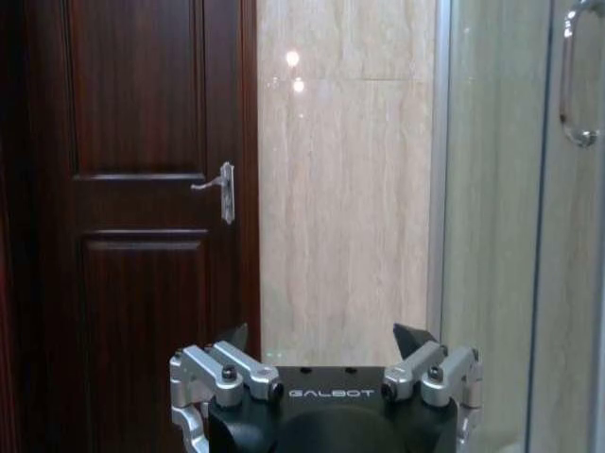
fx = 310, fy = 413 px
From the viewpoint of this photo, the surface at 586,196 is 18.4 in away.
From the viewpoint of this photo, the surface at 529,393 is 21.8 in away.
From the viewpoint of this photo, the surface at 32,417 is 39.3 in away.
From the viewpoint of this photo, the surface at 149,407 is 42.0 in away.
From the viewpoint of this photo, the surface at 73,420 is 41.9 in away.
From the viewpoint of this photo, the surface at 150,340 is 41.3 in away.
